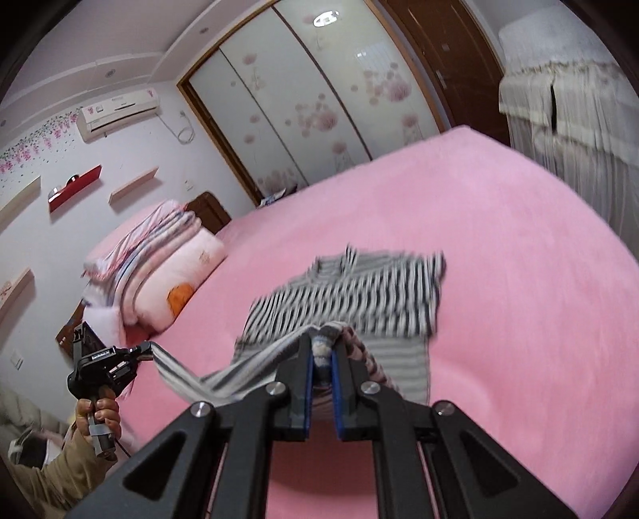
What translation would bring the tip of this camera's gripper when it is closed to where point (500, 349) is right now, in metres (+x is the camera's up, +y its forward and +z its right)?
(-0.054, 0.103, 0.221)

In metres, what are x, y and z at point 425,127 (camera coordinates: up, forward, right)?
(1.242, 1.630, 0.876)

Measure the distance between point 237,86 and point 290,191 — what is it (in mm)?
1271

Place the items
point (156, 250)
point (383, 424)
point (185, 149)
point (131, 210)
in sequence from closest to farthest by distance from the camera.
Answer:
point (383, 424)
point (156, 250)
point (131, 210)
point (185, 149)

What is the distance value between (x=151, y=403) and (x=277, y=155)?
2.292 metres

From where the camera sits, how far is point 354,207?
872 mm

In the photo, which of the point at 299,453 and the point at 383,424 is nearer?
the point at 383,424

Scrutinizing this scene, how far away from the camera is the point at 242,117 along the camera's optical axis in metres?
1.992

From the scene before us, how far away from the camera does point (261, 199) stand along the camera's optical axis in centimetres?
256.0

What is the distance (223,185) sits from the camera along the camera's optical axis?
2219mm

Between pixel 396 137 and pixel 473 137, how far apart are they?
1072mm

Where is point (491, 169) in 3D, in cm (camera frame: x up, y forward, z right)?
(31.8, 54.3, 50.9)

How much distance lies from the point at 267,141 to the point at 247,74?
75.8 centimetres

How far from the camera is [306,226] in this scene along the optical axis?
3.172 ft

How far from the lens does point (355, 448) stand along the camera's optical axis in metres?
0.252

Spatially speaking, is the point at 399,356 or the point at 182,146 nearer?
the point at 399,356

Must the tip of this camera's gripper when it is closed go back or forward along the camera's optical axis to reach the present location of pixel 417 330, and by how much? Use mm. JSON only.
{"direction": "forward", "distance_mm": 199}

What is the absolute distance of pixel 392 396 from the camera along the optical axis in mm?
75

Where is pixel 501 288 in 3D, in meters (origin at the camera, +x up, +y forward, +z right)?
(-0.018, 0.290, 0.268)

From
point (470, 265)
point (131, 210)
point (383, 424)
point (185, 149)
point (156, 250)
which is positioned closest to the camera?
point (383, 424)

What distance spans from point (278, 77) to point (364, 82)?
30.11 inches

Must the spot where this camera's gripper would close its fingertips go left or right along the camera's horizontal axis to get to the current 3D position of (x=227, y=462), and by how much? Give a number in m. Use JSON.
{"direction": "left", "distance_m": 0.026}

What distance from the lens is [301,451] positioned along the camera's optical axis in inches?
11.05

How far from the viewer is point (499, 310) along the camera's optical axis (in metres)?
0.269

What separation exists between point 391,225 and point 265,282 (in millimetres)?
417

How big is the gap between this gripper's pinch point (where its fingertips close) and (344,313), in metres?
0.315

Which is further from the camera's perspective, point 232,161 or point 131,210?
point 232,161
